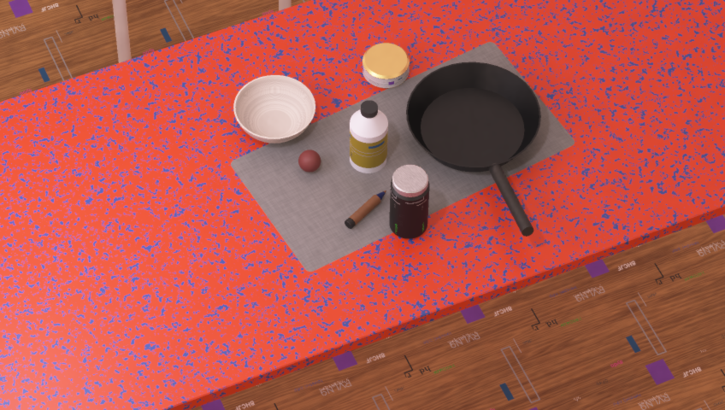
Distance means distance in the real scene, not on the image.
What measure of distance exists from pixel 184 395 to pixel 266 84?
0.65 metres

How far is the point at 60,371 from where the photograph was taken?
4.28 m

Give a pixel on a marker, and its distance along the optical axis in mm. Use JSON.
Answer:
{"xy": [364, 210], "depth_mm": 4462}

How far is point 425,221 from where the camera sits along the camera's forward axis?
14.519ft

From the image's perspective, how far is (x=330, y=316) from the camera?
4.35 meters

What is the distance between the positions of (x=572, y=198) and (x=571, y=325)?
90.2 cm

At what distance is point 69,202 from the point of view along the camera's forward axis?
4486mm

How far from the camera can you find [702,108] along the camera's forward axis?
15.178 ft

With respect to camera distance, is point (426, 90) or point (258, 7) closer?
point (426, 90)

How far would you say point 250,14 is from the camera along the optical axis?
5862 millimetres

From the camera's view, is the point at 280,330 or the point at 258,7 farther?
the point at 258,7

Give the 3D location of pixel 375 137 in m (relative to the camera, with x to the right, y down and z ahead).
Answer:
(0.023, -0.117, 4.453)

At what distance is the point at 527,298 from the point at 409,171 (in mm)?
1104

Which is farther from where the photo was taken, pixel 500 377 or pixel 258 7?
pixel 258 7

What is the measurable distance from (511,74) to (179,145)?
0.61 metres

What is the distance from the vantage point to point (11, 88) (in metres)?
5.73

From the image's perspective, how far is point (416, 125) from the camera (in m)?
4.58

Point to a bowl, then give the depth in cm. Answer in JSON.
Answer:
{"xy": [274, 108], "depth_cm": 461.0}

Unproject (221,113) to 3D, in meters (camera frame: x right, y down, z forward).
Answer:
(-0.253, -0.165, 4.609)
